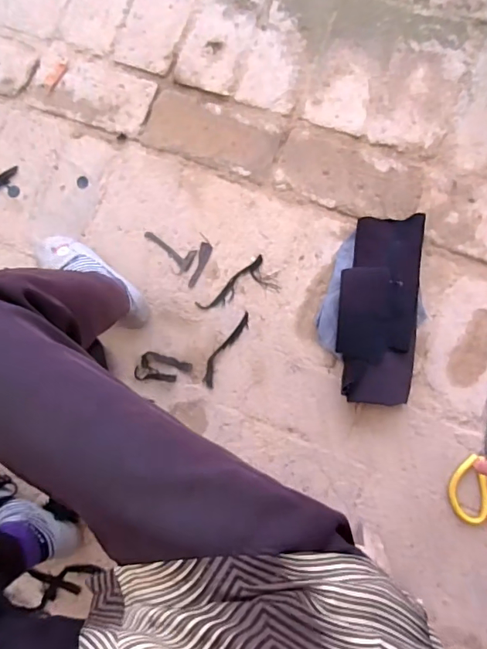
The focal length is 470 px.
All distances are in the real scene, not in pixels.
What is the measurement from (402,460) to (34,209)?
0.758 meters

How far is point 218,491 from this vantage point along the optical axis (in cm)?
35.0

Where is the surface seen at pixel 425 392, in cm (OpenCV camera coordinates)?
(28.7, 10.8, 74.3)

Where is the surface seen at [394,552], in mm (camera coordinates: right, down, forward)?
(236, 355, 735)

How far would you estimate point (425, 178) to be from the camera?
759mm

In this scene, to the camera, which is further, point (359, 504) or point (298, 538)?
point (359, 504)

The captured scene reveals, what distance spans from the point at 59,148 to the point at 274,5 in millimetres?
449

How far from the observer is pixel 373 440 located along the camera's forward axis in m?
0.744

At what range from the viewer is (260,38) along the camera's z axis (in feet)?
2.650

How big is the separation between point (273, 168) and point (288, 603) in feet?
2.147

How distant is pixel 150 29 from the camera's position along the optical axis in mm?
837

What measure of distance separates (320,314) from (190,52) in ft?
1.673

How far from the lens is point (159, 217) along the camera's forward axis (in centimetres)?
81.2

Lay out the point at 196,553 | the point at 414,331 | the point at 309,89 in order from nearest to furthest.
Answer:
the point at 196,553 → the point at 414,331 → the point at 309,89

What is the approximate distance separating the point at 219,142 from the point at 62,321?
49.7 centimetres

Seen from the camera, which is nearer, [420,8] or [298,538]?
[298,538]

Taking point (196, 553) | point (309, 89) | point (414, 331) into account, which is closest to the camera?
point (196, 553)

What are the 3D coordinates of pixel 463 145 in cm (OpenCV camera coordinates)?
(35.1, -28.6, 75.3)

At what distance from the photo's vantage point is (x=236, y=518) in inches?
13.51

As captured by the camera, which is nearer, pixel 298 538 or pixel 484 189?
pixel 298 538

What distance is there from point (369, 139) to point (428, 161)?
0.333 ft

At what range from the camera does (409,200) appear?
760 millimetres

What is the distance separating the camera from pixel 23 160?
85.5 cm
